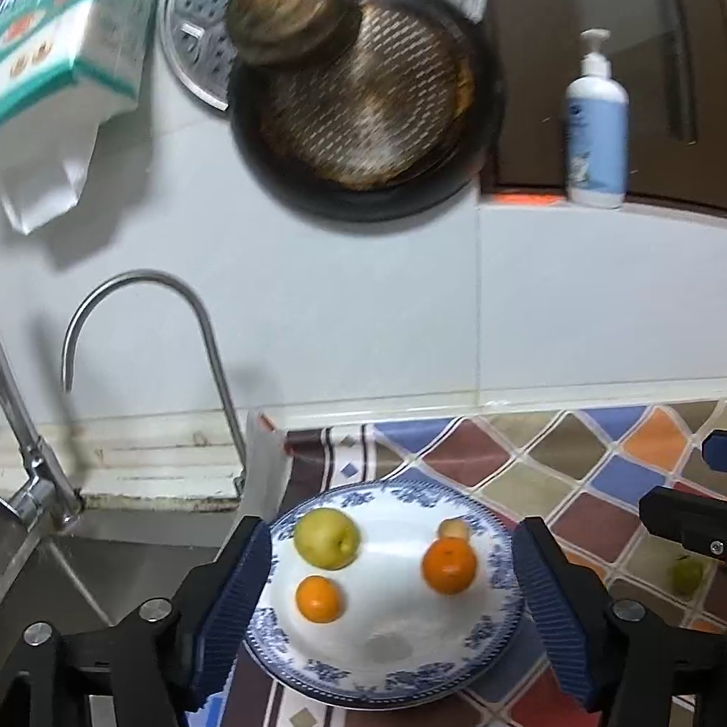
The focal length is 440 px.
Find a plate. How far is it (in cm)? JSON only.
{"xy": [402, 645], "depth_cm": 26.4}
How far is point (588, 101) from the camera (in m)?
0.30
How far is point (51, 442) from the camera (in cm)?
46.2
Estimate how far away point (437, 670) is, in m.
0.24
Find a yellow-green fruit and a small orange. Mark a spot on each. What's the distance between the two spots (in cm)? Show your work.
Yellow-green fruit: at (327, 536), depth ~ 31.0 cm
Small orange: at (450, 558), depth ~ 29.1 cm
Offset in the image plane ~ 8.9 cm
Depth offset = 31.0 - 29.1 = 1.9 cm
Total distance = sqrt(offset in the image plane**2 + depth offset**2) = sqrt(8.9**2 + 1.9**2) = 9.1 cm
